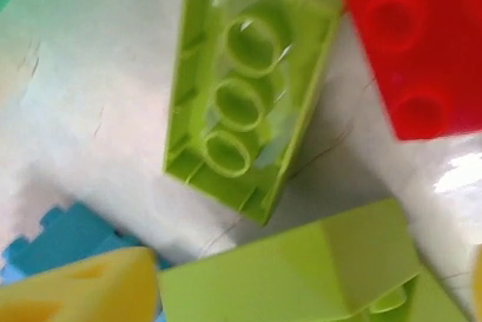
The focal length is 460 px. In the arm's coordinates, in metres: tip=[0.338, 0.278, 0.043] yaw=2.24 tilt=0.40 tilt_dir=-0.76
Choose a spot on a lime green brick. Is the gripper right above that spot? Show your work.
Lime green brick: at (259, 21)
Going straight down, the gripper lands at: (315, 264)
Gap right in the image ~ -0.019 m
Gap up in the image ~ 0.043 m
Image right, in the arm's axes = (cos(yaw), sin(yaw)) = (cos(2.24), sin(2.24)) = (-0.620, 0.784)
Image up, in the arm's axes = (-sin(yaw), cos(yaw)) = (-0.784, -0.620)
Move = gap right * image right + gap up * image up = -0.019 * (-0.620, 0.784) + 0.043 * (-0.784, -0.620) = (-0.022, -0.042) m
New position = tip + move = (0.338, 0.278) + (-0.022, -0.042) = (0.316, 0.236) m
Distance to move = sqrt((-0.022)**2 + (-0.042)**2) = 0.047 m
Lined up (within 0.02 m)? 0.047 >= 0.02, so no
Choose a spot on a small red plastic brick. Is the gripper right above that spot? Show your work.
Small red plastic brick: at (461, 11)
Going straight down, the gripper lands at: (315, 264)
Gap right in the image ~ 0.020 m
Gap up in the image ~ 0.052 m
Image right, in the arm's axes = (cos(yaw), sin(yaw)) = (cos(2.24), sin(2.24)) = (-0.620, 0.784)
Image up, in the arm's axes = (-sin(yaw), cos(yaw)) = (-0.784, -0.620)
Move = gap right * image right + gap up * image up = 0.020 * (-0.620, 0.784) + 0.052 * (-0.784, -0.620) = (-0.053, -0.017) m
New position = tip + move = (0.338, 0.278) + (-0.053, -0.017) = (0.285, 0.261) m
Distance to move = sqrt((-0.053)**2 + (-0.017)**2) = 0.056 m
Lined up (within 0.02 m)? 0.056 >= 0.02, so no
